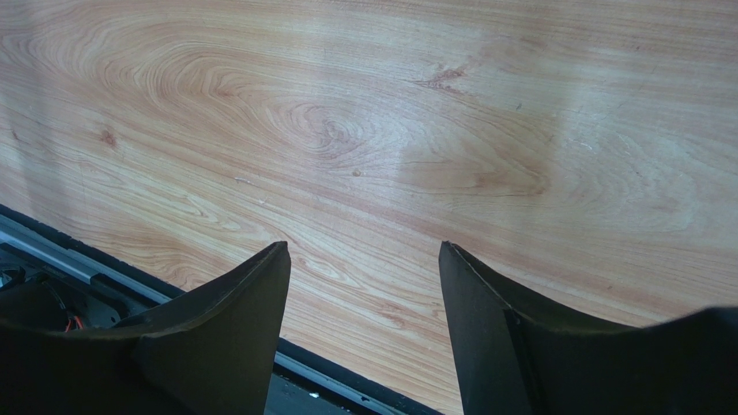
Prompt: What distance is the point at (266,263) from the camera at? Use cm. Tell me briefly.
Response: Estimated at 11.5 cm.

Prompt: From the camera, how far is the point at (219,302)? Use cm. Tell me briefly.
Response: Around 8.5 cm.

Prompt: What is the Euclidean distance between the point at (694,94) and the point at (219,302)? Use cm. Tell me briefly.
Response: 18.3 cm

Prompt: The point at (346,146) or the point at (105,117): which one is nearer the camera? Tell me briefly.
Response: Should be the point at (346,146).

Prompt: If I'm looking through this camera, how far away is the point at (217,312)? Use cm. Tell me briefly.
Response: 8.0 cm or so.

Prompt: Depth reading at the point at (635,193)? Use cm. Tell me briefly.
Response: About 16.1 cm.

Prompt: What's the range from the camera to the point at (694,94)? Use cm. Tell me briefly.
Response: 14.2 cm.

